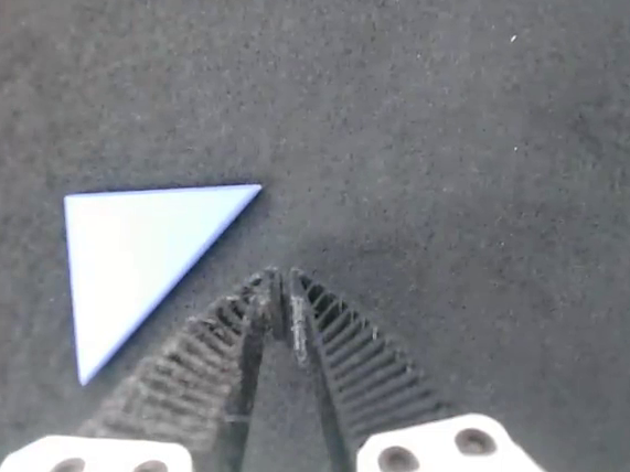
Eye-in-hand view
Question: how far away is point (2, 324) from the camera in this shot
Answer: About 137 mm from the camera.

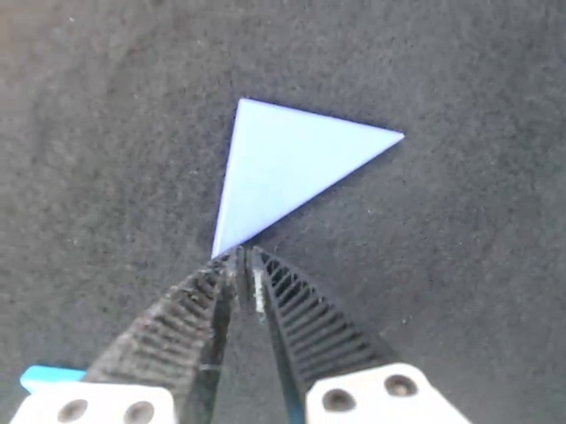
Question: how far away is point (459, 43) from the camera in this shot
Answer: About 121 mm from the camera.

